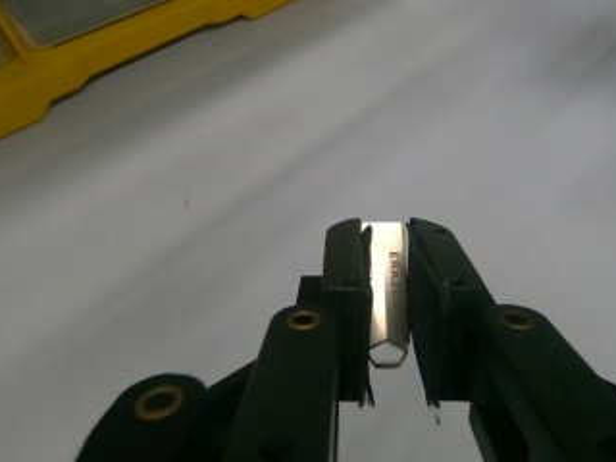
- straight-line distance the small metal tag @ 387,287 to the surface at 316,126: 0.166 meters.
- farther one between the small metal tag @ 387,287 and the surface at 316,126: The surface at 316,126.
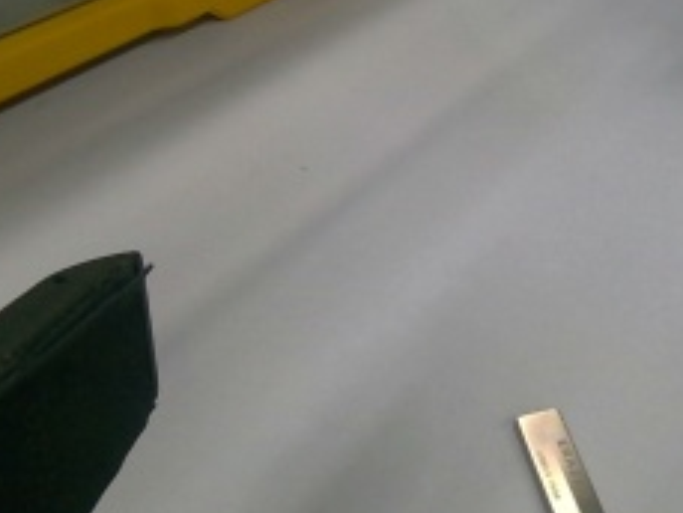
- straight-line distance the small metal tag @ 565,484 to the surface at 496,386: 0.031 meters.
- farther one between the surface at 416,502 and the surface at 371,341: The surface at 371,341.
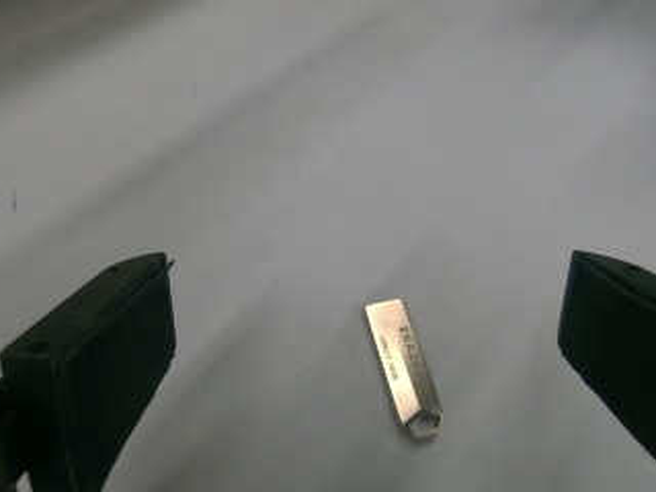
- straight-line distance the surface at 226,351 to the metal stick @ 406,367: 0.051 meters.
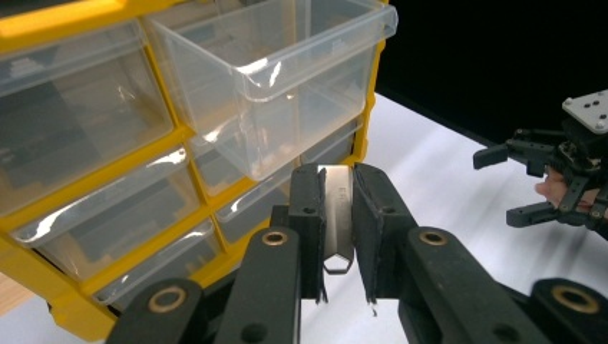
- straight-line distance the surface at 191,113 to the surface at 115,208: 0.095 meters.
